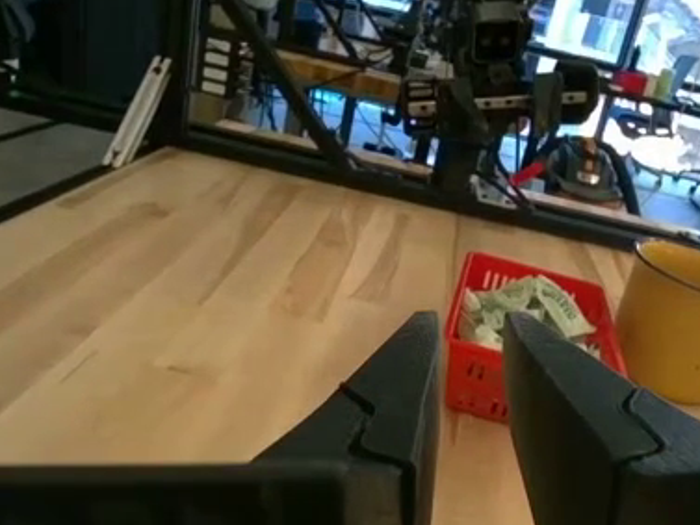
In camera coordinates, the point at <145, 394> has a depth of 359 millimetres.
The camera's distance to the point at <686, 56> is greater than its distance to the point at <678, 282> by 3174 millimetres.
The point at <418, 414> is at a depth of 69 millimetres.
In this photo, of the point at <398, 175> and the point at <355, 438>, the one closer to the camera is the point at <355, 438>.
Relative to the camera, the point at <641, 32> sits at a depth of 3608 millimetres.
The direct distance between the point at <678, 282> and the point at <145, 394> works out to 355 millimetres.
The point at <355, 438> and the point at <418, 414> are 9 millimetres apart.
